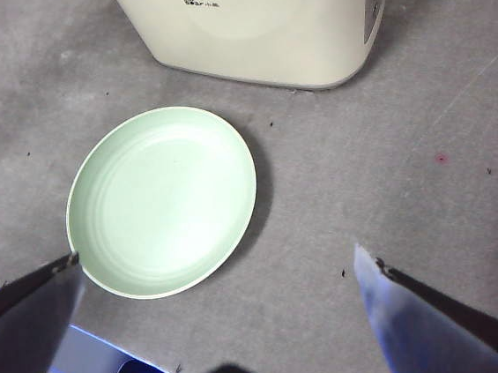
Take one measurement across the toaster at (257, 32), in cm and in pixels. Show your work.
Actual span ≈ 23.5 cm
Edge pixels: (138, 32), (376, 32)
Span in the image = 376 - 138 = 238 px
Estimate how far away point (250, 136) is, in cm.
41.1
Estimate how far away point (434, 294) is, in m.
0.10
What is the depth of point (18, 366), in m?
0.10
